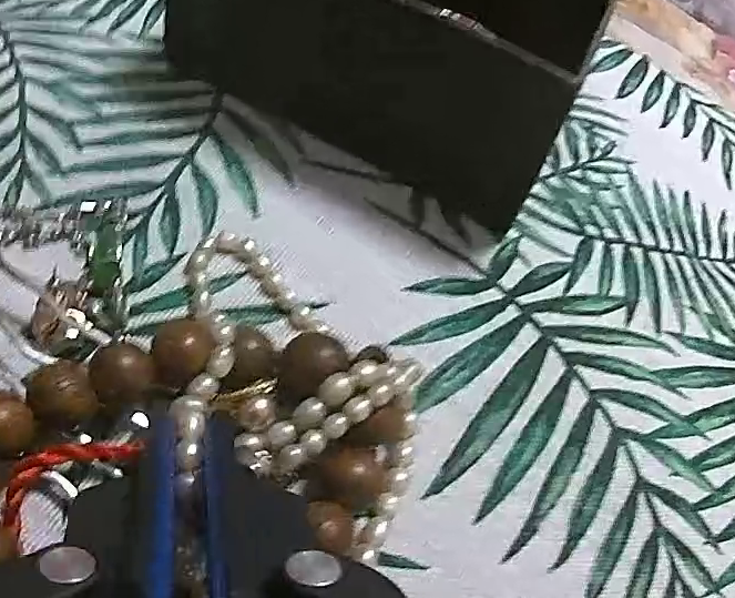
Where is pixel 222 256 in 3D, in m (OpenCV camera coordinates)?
(-0.037, -0.011, 0.172)

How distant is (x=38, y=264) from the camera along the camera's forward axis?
0.155 meters

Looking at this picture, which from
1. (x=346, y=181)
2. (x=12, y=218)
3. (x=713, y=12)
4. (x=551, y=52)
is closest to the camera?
(x=12, y=218)

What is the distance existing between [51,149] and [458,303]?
0.123 meters

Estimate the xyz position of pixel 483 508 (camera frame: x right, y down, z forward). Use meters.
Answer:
(0.028, 0.046, 0.148)

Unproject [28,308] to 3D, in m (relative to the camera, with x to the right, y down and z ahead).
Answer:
(-0.079, 0.003, 0.147)

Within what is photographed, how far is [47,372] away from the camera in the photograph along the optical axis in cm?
12.1

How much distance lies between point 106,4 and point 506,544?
230 millimetres

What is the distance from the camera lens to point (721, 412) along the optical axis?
18.3 cm

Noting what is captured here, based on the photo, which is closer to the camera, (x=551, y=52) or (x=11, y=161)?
(x=11, y=161)

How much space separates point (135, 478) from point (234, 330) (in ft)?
0.164

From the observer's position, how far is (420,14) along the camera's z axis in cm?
16.3

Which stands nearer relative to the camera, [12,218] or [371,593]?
[371,593]

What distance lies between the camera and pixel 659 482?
164 mm

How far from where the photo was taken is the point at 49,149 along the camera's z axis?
180 mm

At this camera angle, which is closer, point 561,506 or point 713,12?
point 561,506

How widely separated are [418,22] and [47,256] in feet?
0.368

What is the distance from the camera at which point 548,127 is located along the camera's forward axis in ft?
0.555

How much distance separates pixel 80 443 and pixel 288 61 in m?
0.125

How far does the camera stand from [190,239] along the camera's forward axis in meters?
0.172

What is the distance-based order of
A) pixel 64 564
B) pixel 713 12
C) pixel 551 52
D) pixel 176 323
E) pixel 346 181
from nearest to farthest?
pixel 64 564
pixel 176 323
pixel 346 181
pixel 551 52
pixel 713 12

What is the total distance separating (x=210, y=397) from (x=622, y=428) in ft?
0.352

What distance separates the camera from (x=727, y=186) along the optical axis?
26.0cm
